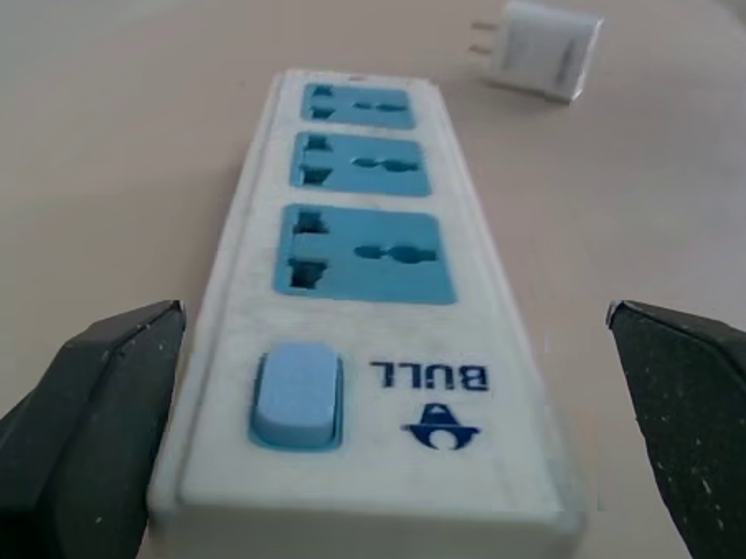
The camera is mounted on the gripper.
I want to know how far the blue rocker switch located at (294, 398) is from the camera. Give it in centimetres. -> Roughly 9 centimetres.
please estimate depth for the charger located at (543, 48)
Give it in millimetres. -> Roughly 295 millimetres.
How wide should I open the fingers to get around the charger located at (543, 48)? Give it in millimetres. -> Roughly 48 millimetres.
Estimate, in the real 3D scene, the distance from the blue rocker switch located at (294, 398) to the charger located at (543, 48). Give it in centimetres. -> Roughly 26 centimetres.
